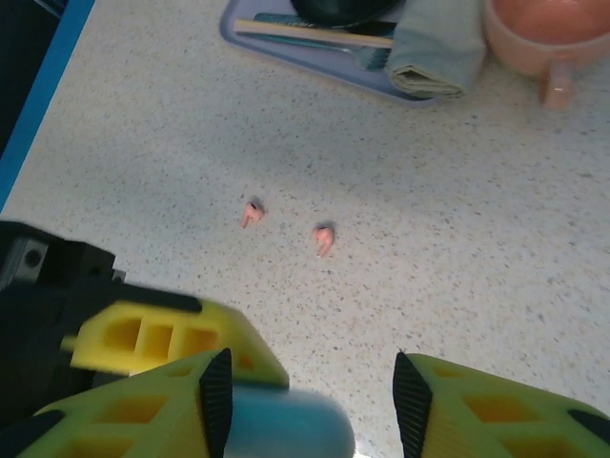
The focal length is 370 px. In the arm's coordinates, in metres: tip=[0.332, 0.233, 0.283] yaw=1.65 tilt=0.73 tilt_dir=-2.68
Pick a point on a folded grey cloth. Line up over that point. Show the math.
Folded grey cloth: at (434, 43)
Spot straight below the gripper: (405, 327)
Error right in the image ≈ 0.047 m
Error up in the image ≈ 0.256 m
Image right, in the arm's axes = (cos(yaw), sin(yaw)) = (cos(1.65), sin(1.65)) = (-0.079, 0.997)
Image up, in the arm's axes = (-sin(yaw), cos(yaw)) = (-0.997, -0.079)
Move = error right × image right + error up × image up = 0.047 × (-0.079, 0.997) + 0.256 × (-0.997, -0.079) = (-0.259, 0.027) m
New position = tip + move = (0.332, 0.233) + (-0.259, 0.027) = (0.073, 0.260) m
Length of the move = √((-0.259)² + 0.027²) = 0.260 m
Lined up already (within 0.02 m)? 0.260 ≥ 0.02, so no
